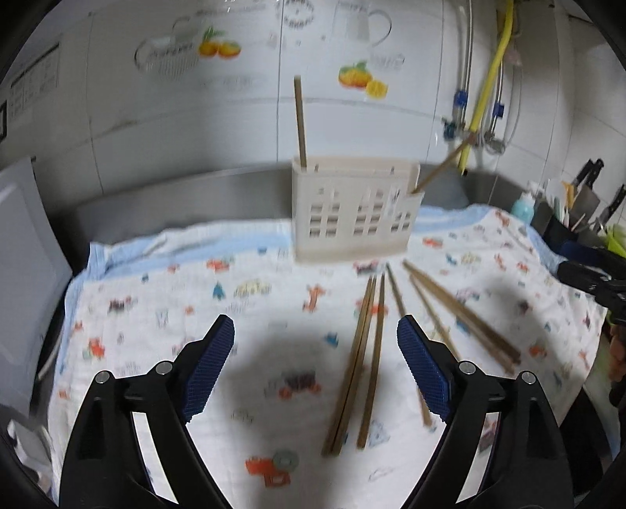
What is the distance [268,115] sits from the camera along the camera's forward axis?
33.4 centimetres

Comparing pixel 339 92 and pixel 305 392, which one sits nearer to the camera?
pixel 305 392

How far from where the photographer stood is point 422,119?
41.1cm

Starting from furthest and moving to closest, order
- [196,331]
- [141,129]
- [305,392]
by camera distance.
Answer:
[141,129]
[196,331]
[305,392]

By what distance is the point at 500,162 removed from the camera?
54.0 cm

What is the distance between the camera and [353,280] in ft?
1.087

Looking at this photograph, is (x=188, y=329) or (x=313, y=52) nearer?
(x=188, y=329)

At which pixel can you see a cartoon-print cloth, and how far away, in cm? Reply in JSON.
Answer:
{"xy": [196, 293], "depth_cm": 29.0}

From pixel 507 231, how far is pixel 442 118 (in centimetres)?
32.6

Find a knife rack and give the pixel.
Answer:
[559,233]

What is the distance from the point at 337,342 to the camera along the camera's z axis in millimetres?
251

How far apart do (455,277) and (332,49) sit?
424mm

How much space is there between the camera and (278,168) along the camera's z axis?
1.203 ft

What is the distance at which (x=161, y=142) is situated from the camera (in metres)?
0.295

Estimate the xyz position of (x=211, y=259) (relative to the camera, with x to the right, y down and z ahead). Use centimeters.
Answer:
(-16.1, 1.0, 34.7)

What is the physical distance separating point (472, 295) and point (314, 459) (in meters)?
0.312

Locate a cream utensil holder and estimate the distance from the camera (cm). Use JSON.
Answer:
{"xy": [353, 218], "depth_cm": 31.7}

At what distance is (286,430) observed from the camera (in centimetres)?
17.1

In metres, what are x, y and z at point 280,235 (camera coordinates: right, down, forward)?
(-0.058, -0.029, 0.399)

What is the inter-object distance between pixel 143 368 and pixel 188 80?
0.389m
